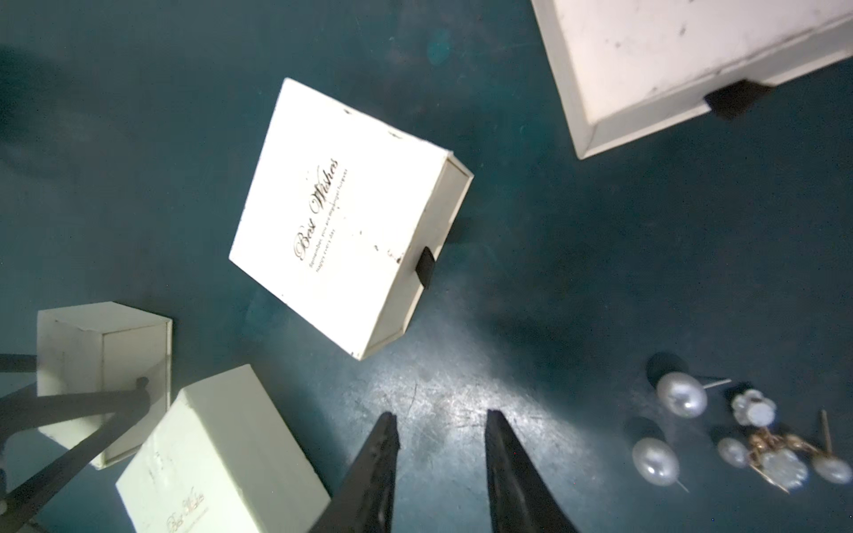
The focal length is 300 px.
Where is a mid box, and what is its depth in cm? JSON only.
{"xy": [342, 216], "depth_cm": 11.4}
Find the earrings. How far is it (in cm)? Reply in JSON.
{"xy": [733, 451], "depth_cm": 10.2}
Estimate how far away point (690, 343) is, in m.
0.108
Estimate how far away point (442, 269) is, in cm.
14.0
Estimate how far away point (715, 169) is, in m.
0.104
